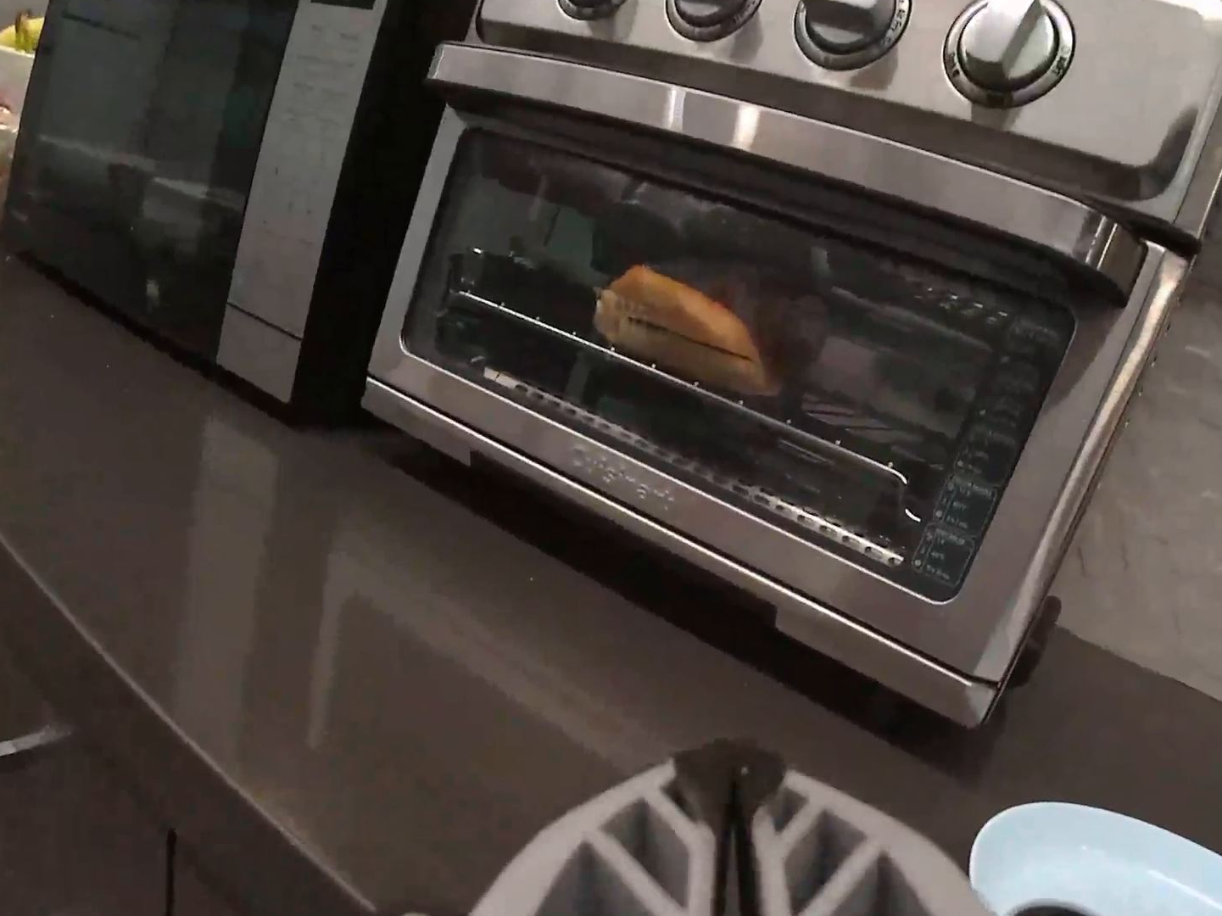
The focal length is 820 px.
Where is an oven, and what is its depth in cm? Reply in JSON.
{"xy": [837, 357], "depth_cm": 35.6}
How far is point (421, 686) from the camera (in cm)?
29.3
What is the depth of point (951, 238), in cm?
30.7
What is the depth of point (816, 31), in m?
0.332
